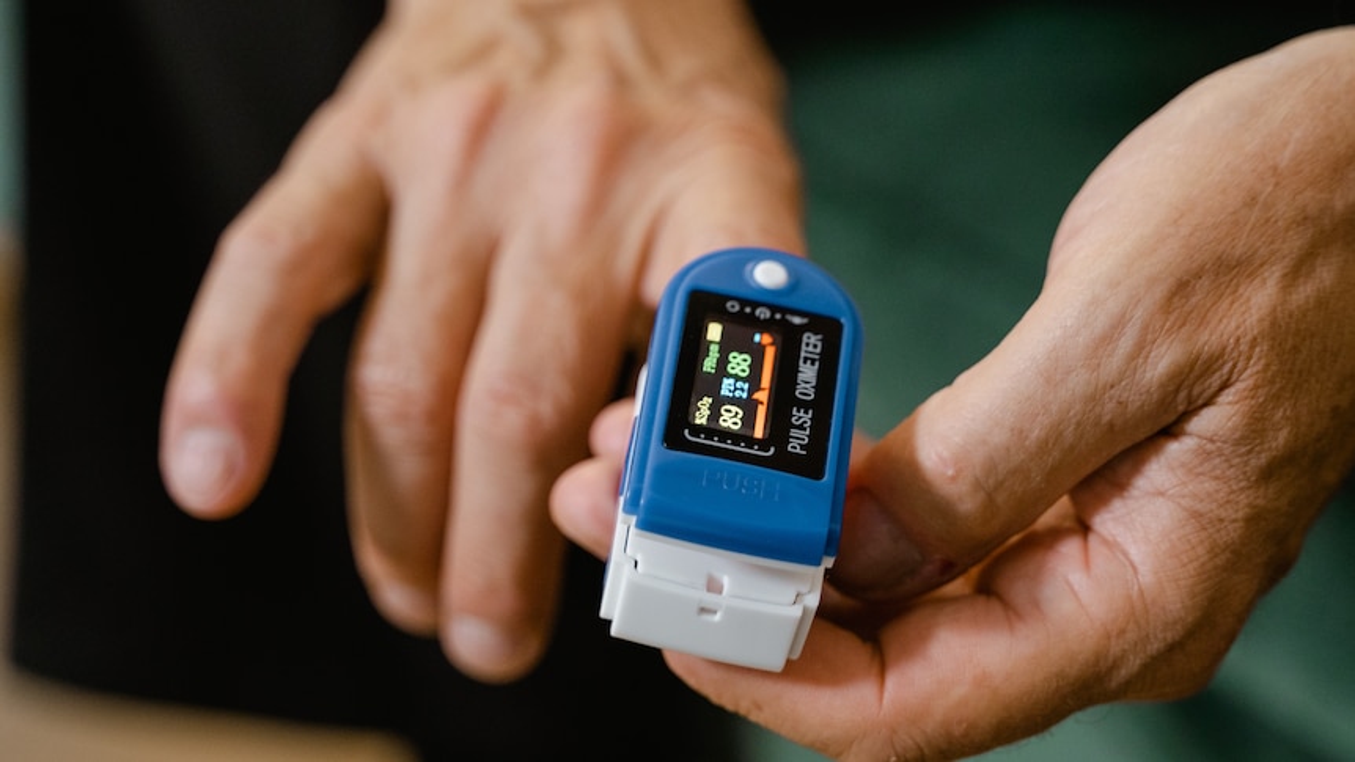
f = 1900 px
Edge to edge, the blue plastic casing at (799, 402) spans 34 millimetres.
